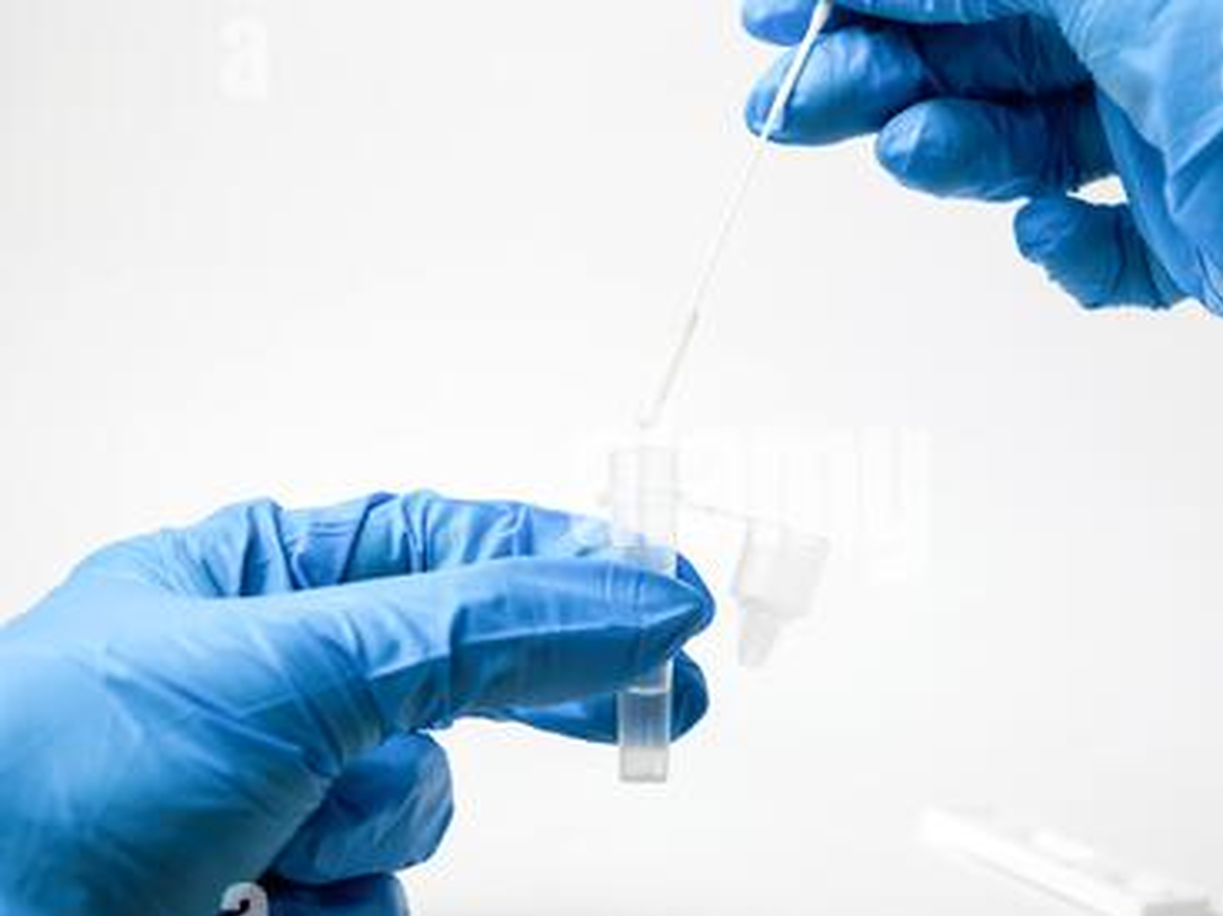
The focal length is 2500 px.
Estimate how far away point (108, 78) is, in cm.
64.3
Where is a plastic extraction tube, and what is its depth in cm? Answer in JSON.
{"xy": [661, 557], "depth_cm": 43.1}
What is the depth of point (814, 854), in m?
0.508
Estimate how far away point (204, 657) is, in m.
0.391
